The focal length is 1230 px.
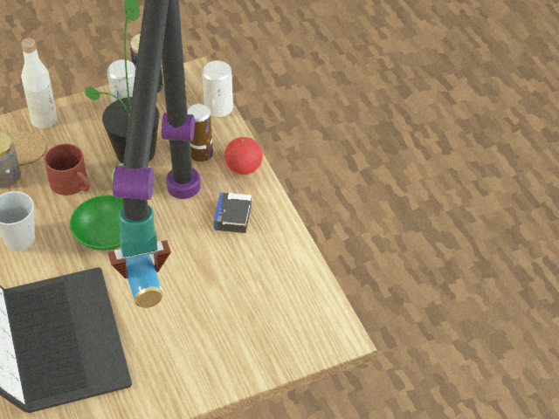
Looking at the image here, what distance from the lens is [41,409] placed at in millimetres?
2314

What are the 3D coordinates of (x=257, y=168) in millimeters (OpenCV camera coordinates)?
(-49, -90, 2686)

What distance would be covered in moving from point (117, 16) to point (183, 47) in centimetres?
30.6

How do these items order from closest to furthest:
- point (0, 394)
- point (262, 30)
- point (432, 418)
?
point (0, 394) → point (432, 418) → point (262, 30)

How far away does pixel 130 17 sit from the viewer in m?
2.489

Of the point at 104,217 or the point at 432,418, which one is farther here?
the point at 432,418

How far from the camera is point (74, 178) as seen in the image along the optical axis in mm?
2645

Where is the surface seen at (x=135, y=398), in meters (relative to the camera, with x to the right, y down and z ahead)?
(-0.272, 0.358, 2.332)

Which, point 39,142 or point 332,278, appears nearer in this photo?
point 332,278

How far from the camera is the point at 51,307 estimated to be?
245.9cm

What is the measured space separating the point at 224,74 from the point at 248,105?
1436 mm

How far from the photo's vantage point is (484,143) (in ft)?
13.305

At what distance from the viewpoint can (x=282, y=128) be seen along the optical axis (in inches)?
161.67

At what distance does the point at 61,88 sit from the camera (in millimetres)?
4242

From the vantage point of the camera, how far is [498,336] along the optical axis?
3544mm

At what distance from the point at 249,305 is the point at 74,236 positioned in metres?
0.391

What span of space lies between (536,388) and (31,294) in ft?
5.160
